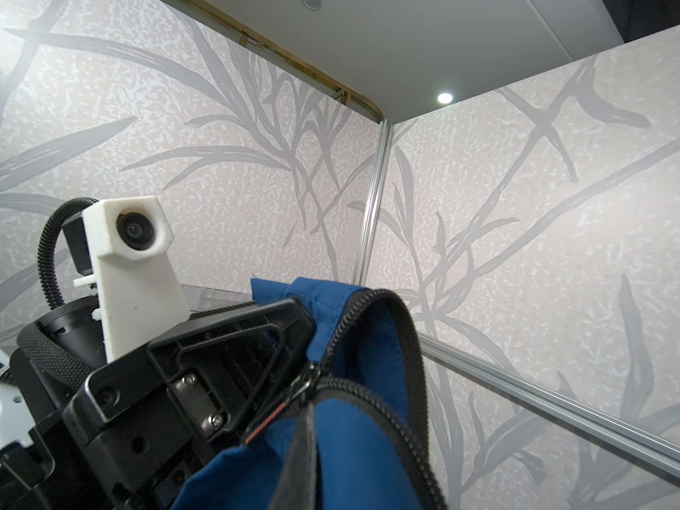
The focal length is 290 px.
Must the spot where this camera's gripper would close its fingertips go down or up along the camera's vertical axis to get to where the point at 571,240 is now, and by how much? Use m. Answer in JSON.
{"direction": "up", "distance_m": 0.074}

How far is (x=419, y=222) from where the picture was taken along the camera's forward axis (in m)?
0.781

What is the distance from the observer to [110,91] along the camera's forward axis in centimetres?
52.3

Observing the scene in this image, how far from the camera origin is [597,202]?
50.8 cm

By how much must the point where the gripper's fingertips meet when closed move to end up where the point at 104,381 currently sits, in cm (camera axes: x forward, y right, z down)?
(1.8, -8.9, -0.2)

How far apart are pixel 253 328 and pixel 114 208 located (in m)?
0.093

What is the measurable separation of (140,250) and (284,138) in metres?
0.657

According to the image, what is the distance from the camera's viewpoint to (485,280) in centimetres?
62.9

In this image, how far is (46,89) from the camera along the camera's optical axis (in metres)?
0.470

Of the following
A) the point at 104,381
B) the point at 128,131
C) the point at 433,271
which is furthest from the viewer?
the point at 433,271

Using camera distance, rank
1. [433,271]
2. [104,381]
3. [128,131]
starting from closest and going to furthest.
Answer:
[104,381] < [128,131] < [433,271]

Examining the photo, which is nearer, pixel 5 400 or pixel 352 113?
pixel 5 400

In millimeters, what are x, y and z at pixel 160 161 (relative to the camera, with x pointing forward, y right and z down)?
(582, -386, -186)

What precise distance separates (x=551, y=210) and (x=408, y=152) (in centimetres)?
40.2

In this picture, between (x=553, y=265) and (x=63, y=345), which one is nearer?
(x=63, y=345)

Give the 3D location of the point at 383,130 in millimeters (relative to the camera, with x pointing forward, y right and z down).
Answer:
(908, 129, -361)

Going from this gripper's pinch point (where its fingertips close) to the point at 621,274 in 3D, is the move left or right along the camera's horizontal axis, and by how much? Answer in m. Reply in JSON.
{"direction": "right", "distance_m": 0.434}

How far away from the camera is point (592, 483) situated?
461mm

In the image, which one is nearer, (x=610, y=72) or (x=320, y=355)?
(x=320, y=355)

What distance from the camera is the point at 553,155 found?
1.854 feet

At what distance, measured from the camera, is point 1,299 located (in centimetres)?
46.2

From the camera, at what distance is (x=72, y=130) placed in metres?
0.496

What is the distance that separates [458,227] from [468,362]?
27.9 cm

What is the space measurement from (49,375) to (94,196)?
1.626ft

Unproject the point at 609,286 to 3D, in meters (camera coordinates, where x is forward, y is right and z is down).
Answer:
(0.482, 0.414, 0.046)

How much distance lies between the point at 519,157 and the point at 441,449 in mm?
598

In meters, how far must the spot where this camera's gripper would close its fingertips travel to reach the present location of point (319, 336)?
0.029
